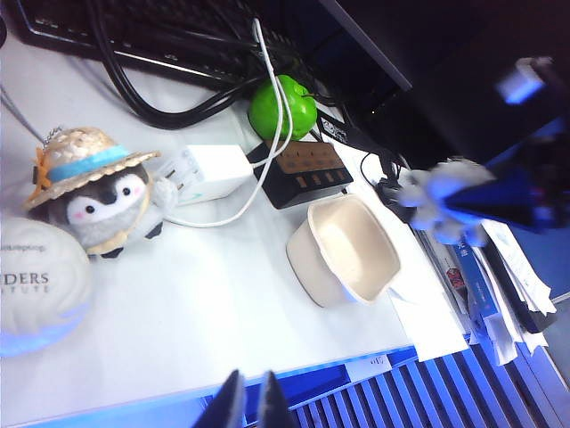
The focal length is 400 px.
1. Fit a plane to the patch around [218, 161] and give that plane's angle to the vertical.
87°.
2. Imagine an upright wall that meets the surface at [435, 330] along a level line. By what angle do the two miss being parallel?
88°.
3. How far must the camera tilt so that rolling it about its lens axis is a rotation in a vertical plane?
29°.
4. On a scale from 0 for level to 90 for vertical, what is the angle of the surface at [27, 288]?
18°.
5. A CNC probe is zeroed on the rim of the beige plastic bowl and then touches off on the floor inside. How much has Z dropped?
48 millimetres.
